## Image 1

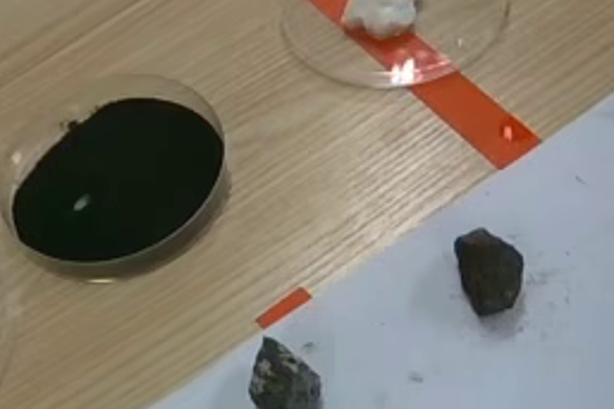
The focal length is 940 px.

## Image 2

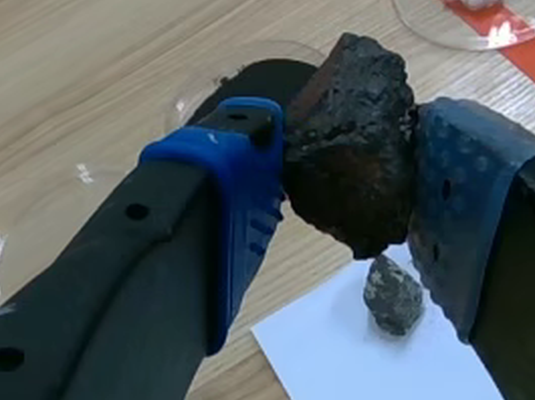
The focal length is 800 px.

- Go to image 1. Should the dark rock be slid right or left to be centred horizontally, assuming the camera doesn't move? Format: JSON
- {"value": "left"}
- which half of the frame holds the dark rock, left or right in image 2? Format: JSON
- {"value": "right"}
